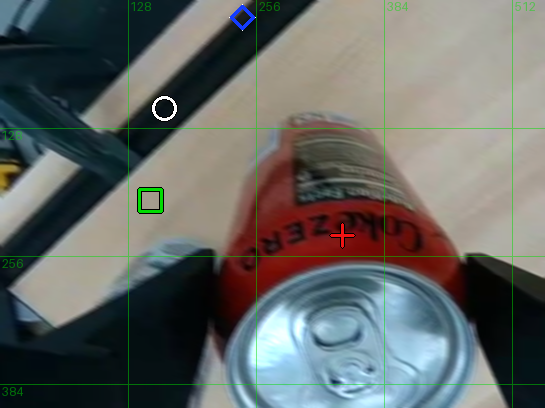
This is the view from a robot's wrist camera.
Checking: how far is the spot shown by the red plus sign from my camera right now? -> 3.6 inches
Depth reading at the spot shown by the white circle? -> 9.1 inches
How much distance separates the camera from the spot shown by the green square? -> 8.7 inches
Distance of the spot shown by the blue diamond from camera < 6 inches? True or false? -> false
